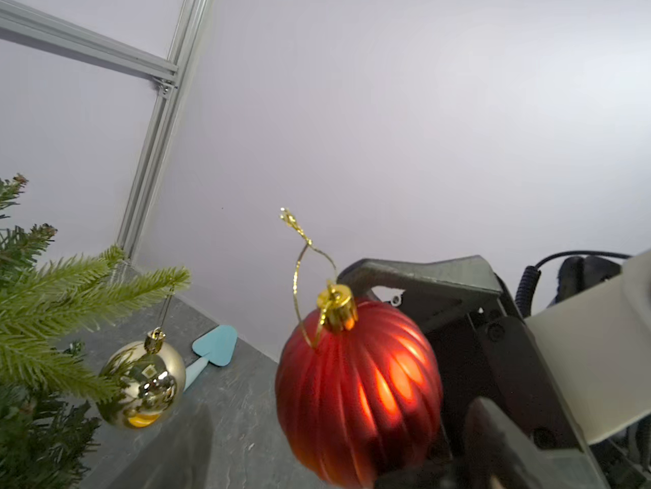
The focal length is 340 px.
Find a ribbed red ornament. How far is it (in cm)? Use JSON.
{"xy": [358, 391], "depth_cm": 9.0}
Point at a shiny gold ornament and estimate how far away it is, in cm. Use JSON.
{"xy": [147, 370], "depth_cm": 24.4}
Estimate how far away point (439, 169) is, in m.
0.624
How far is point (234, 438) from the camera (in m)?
0.515
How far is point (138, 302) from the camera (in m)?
0.221
